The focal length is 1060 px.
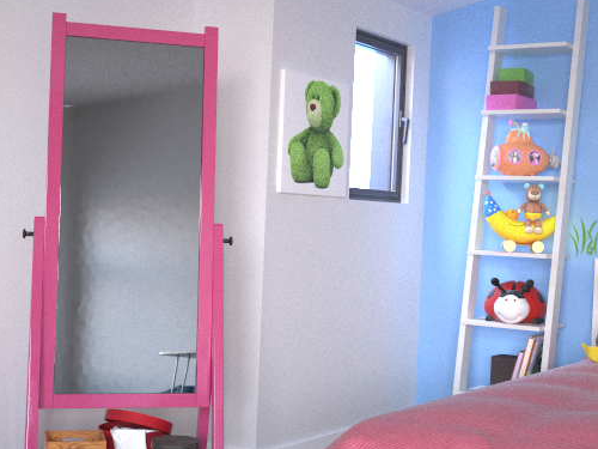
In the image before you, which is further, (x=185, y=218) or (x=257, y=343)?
(x=257, y=343)

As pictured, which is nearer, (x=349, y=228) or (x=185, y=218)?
(x=185, y=218)

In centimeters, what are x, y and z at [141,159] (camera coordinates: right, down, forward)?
(-46, -19, 314)

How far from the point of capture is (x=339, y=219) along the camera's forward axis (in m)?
4.16

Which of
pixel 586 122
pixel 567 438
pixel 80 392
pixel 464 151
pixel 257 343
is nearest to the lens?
pixel 567 438

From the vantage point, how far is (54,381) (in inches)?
119

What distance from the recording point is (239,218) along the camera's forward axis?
3814 mm

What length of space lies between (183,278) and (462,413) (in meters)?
0.98

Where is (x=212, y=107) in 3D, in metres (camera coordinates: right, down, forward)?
(-0.26, -0.35, 3.20)

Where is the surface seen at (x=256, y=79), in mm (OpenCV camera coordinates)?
(-151, -516, 3784)

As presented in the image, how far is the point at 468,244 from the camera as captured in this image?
463cm

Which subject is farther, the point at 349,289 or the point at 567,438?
the point at 349,289

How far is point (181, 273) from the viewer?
3.14m

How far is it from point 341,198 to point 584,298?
3.60ft

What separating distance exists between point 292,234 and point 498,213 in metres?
0.90

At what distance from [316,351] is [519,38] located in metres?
1.61

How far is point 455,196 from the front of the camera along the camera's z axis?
4.67 metres

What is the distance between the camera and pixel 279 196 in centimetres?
382

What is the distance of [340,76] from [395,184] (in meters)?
0.68

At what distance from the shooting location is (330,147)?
406cm

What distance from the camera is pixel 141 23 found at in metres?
3.72

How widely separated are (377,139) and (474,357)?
104cm

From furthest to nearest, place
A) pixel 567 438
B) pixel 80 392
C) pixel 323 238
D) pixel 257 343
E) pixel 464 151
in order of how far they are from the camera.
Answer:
pixel 464 151
pixel 323 238
pixel 257 343
pixel 80 392
pixel 567 438
